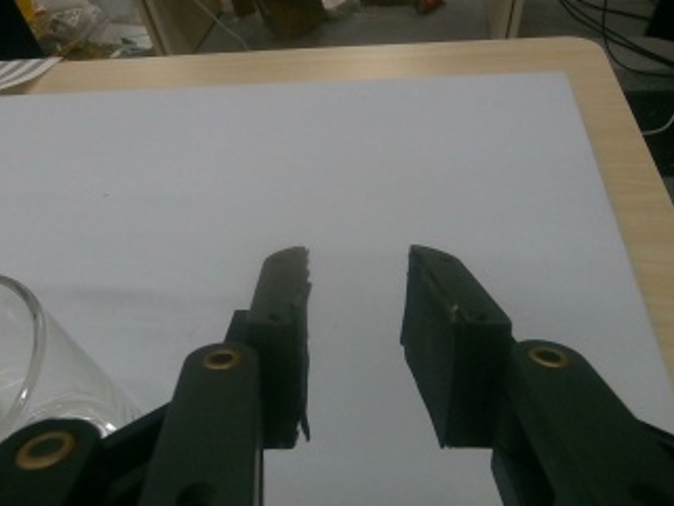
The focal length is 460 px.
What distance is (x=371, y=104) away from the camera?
309 millimetres

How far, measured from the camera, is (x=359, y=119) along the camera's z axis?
301 millimetres

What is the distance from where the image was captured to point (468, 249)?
22.5cm

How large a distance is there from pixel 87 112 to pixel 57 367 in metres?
0.291

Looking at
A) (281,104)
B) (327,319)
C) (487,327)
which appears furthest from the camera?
(281,104)

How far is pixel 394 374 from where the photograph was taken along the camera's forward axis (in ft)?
0.617

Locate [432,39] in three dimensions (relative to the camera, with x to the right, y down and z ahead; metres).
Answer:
(0.353, -0.792, 1.708)

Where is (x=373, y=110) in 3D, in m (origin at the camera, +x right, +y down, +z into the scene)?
(0.024, -0.094, 0.304)

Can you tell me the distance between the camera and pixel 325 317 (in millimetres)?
208

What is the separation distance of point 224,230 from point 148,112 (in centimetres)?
14.7

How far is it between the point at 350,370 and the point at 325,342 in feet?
0.056

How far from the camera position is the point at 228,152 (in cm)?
29.2

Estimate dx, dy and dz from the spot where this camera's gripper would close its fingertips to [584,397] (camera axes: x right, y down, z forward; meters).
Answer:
(0.029, 0.012, -0.051)

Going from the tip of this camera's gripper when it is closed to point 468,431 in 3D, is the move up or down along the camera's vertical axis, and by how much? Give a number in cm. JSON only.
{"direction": "down", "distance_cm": 2.3}

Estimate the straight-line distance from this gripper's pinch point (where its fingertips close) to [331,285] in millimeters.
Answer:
107

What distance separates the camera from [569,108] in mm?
285

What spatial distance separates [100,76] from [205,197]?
25.3cm

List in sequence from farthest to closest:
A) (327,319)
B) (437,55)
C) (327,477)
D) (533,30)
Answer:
(533,30) → (437,55) → (327,319) → (327,477)

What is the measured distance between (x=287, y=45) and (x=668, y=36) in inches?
48.13

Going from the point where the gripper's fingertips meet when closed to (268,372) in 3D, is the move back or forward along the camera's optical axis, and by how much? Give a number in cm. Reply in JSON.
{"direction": "back", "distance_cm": 3.7}

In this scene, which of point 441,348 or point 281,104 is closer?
point 441,348

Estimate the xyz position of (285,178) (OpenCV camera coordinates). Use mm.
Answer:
(-31, -44, 272)

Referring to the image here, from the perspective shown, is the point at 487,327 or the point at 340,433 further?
the point at 340,433

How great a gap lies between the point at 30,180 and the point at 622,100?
40.5 centimetres

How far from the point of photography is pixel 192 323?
21.3cm

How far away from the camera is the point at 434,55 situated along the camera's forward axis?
38.1cm

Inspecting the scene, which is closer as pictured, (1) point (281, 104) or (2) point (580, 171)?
(2) point (580, 171)
